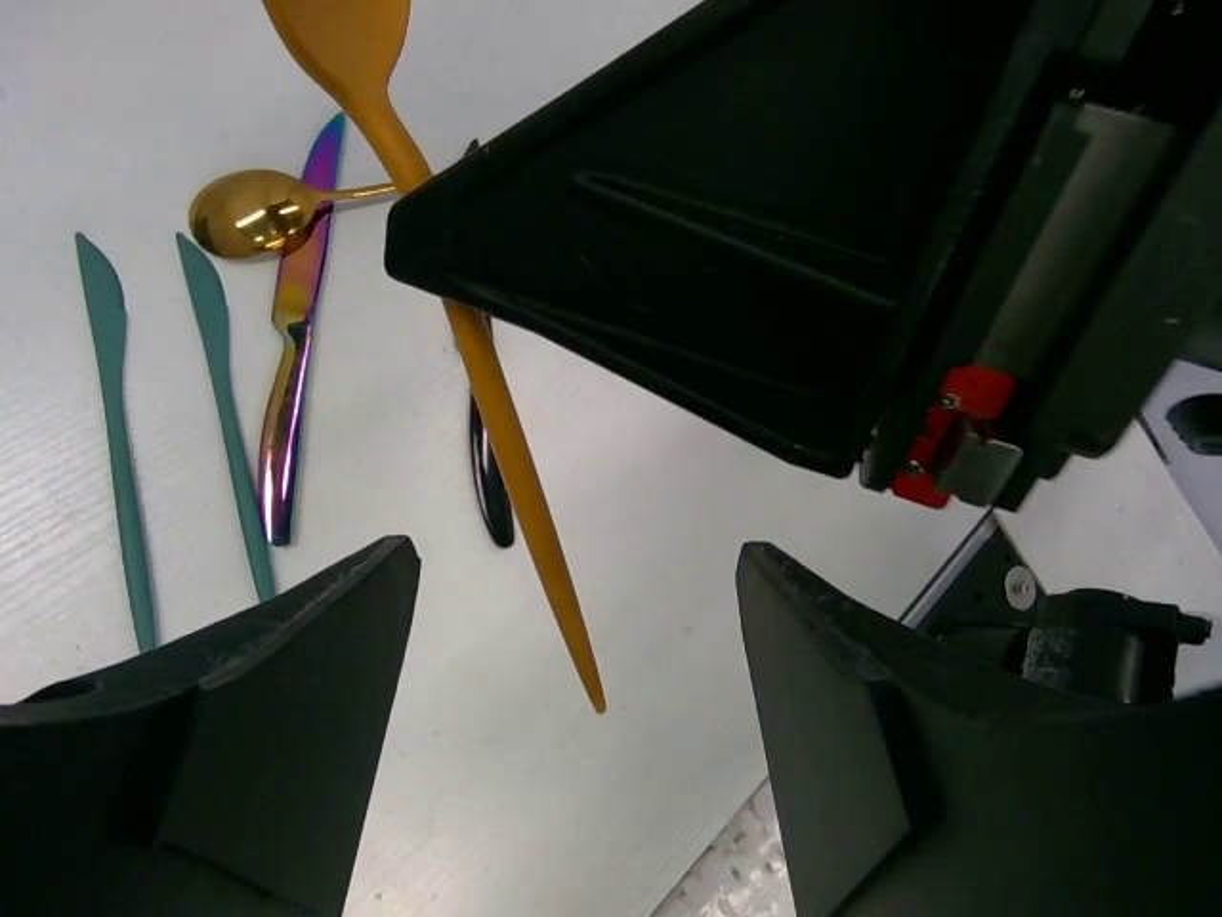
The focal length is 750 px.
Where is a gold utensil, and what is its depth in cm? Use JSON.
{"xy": [256, 211], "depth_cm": 34.2}
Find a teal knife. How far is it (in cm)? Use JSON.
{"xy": [104, 291], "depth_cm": 31.5}
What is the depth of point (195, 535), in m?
0.315
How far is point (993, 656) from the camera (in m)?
0.409
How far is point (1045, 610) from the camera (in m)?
0.378
